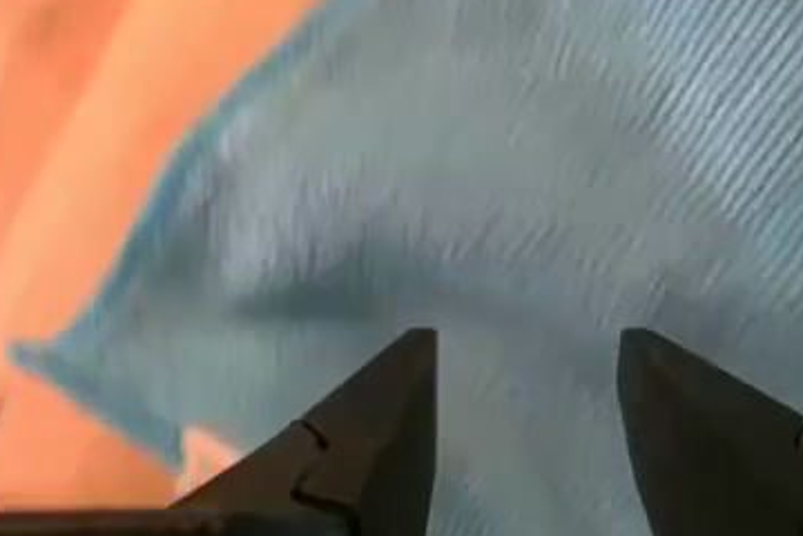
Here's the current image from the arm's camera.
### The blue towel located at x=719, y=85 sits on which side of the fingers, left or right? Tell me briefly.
Confirmed: right.

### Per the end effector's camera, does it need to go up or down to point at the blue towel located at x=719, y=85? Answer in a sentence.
The gripper should go up.

